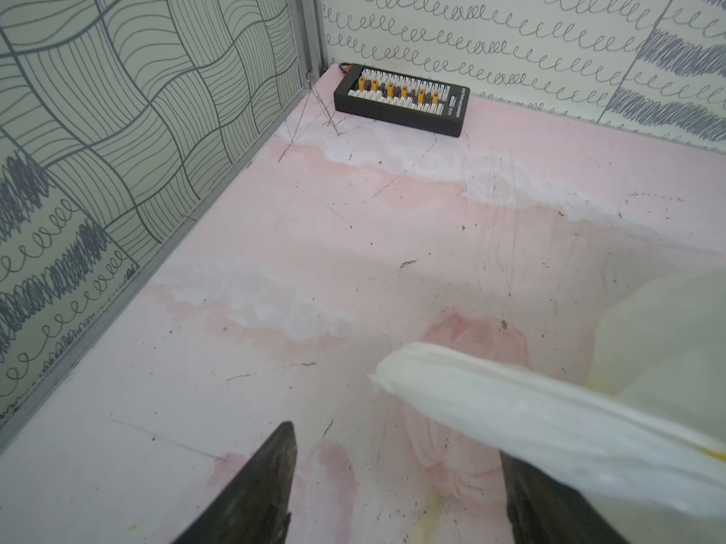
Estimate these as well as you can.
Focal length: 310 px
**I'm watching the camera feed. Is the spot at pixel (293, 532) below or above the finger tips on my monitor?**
Below

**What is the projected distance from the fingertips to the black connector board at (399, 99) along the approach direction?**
About 0.312 m

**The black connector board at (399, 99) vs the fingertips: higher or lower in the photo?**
Higher

